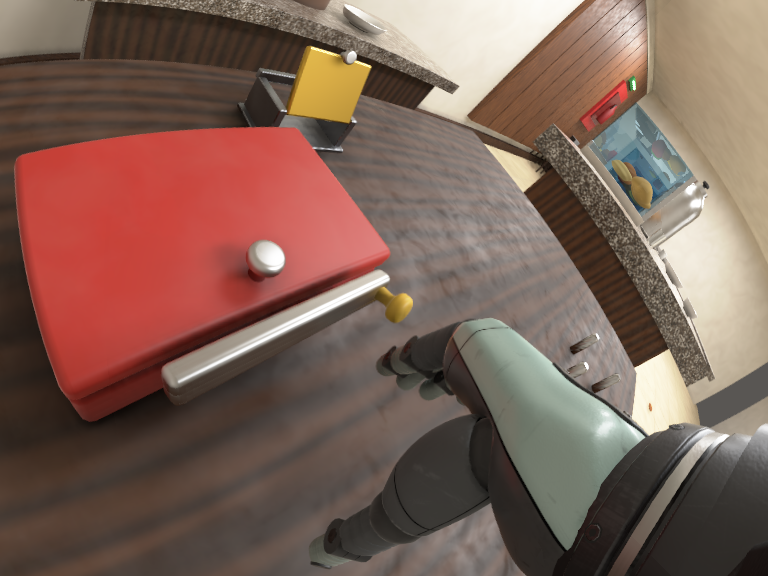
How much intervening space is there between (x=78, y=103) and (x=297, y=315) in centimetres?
31.4

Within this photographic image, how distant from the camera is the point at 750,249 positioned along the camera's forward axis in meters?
4.94

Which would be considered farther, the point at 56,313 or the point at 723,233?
the point at 723,233

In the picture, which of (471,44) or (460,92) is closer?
(471,44)

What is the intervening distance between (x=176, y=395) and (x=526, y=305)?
48.9 centimetres

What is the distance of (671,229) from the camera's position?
206.5 cm

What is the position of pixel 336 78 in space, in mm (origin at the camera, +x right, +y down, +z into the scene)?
(-50, -218, 326)

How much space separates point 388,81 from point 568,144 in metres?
0.81

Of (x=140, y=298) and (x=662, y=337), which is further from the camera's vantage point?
(x=662, y=337)

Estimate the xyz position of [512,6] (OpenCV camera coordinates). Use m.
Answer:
(1.081, -2.369, 2.212)

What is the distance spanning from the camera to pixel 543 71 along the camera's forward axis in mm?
3237

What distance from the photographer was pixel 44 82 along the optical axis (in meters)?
0.19

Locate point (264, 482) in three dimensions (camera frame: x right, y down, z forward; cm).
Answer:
(-7.0, 11.3, 17.9)

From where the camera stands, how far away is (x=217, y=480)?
0.16 metres

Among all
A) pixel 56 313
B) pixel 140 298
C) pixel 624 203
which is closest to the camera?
pixel 56 313

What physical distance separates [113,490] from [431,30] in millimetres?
2934

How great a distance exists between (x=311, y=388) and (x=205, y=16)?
1052mm

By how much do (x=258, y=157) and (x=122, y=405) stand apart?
0.18 metres

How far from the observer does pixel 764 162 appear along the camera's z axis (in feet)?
8.99

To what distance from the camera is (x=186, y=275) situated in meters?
0.15

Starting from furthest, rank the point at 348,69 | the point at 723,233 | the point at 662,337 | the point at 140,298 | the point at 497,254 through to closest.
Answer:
1. the point at 723,233
2. the point at 662,337
3. the point at 497,254
4. the point at 348,69
5. the point at 140,298

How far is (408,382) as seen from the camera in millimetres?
217

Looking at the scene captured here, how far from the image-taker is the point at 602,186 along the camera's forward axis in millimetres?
1141
